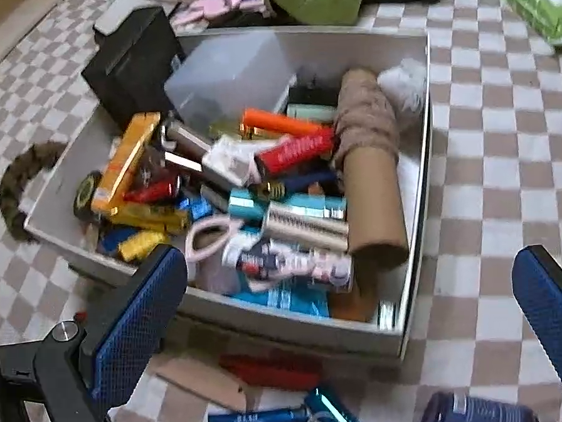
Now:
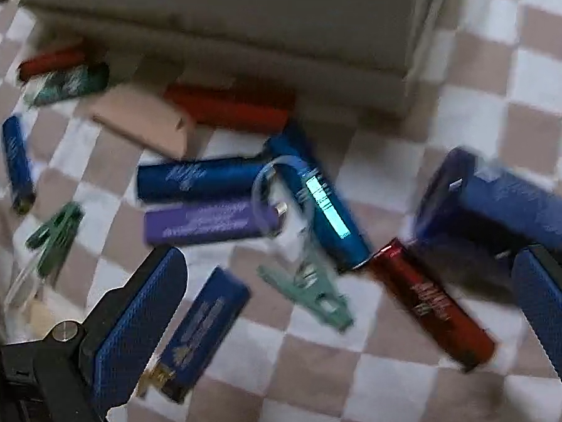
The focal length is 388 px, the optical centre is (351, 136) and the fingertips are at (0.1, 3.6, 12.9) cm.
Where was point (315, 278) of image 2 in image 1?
out of view
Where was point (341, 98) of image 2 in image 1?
[355, 362]
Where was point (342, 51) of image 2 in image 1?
[353, 349]
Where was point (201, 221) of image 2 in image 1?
out of view
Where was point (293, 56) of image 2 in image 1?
[320, 350]
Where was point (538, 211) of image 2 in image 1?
out of view
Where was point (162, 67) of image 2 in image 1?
[210, 340]
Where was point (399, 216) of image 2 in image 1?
out of view
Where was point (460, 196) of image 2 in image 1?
out of view
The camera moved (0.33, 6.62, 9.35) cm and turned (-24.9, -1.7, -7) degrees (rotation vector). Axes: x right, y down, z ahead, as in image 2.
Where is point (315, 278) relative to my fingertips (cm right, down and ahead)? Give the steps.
Same point in image 1: out of view, so can't triangulate
Depth: about 18.1 cm
Right of the camera: about -1.8 cm
Down from the camera: about 7.0 cm
From the fingertips = (right, down, depth) - fingertips = (-1.8, 7.0, 18.1) - (0.1, 3.6, 12.9) = (-1.9, 3.4, 5.2) cm
Between the fingers? no
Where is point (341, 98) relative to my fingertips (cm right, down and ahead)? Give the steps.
Same point in image 1: (355, 362)
Lens distortion: too large to triangulate
Depth: about 20.3 cm
Right of the camera = (x - centre x) * depth / focal length = (341 - 351) * 20.3 / 388 = -0.5 cm
Down from the camera = (y - centre y) * depth / focal length = (98 - 136) * 20.3 / 388 = -2.0 cm
From the fingertips = (right, down, depth) - fingertips = (-0.5, -2.0, 20.3) - (0.1, 3.6, 12.9) = (-0.6, -5.6, 7.4) cm
Between the fingers? no
